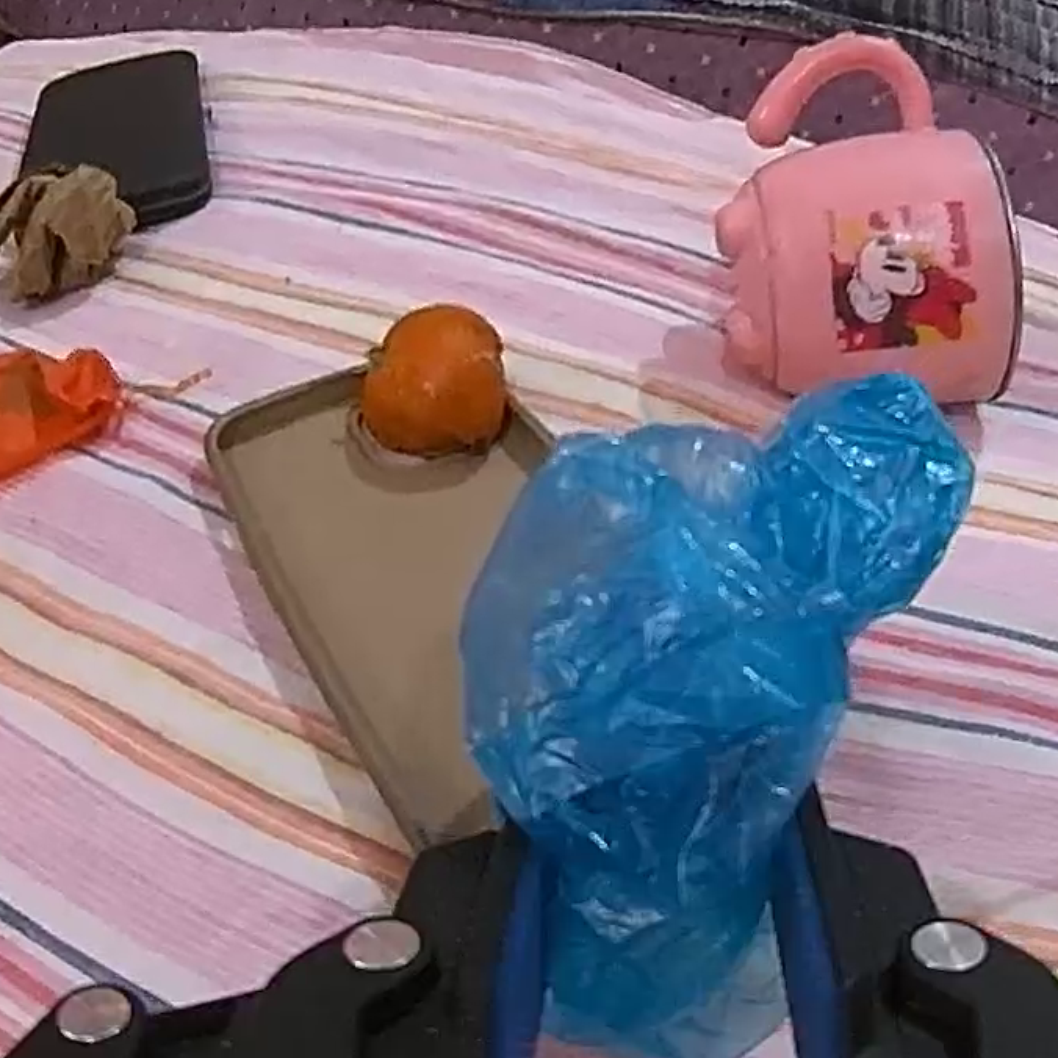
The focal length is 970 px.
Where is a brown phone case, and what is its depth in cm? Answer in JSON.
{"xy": [376, 581], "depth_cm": 19.6}
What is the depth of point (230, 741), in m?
0.162
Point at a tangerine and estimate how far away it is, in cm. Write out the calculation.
Pixel: (431, 381)
Edges: (434, 304), (434, 459)
Span in the image = 459 − 304 = 155 px
Actual span ≈ 3.7 cm
Depth = focal length × actual span / span in the image = 970 × 3.7 / 155 = 23.2 cm
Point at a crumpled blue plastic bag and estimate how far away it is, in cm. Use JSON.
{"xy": [689, 644], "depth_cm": 9.1}
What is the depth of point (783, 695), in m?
0.091
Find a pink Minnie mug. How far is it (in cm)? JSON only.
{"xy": [875, 284], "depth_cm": 22.8}
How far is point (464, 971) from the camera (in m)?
0.076
